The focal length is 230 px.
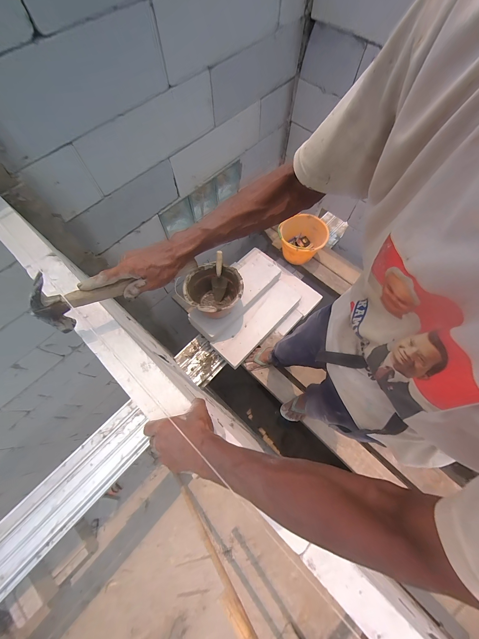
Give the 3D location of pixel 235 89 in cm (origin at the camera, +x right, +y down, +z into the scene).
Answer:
(-1.7, -98.5, 100.2)

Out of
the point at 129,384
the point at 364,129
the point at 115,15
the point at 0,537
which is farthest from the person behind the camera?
the point at 0,537

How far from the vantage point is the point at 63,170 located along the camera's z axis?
0.745 meters

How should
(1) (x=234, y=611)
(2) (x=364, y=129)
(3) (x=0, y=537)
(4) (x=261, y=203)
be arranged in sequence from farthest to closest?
(3) (x=0, y=537)
(1) (x=234, y=611)
(4) (x=261, y=203)
(2) (x=364, y=129)

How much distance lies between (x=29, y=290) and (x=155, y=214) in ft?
2.005

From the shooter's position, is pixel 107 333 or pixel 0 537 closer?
pixel 107 333

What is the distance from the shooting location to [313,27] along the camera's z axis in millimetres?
1074

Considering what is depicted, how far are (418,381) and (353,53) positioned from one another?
191.7 centimetres

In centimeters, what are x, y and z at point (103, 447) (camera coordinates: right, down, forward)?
(-69.0, 65.2, 118.8)

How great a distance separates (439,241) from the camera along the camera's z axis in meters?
0.190

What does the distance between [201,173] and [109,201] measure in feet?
1.582

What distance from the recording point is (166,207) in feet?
3.826

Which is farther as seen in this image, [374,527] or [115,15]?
[115,15]

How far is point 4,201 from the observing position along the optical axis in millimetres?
652

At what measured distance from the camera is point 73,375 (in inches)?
55.34

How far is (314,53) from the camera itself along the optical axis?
1.184m

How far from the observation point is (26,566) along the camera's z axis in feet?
3.273

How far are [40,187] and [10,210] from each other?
0.169 m

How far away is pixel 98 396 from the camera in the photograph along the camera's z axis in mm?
1747

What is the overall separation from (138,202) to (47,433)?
5.285ft

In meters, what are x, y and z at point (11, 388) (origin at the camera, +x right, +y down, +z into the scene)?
(-1.071, 0.323, 1.097)

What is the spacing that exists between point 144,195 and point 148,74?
38.7 centimetres

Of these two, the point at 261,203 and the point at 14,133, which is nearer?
the point at 261,203
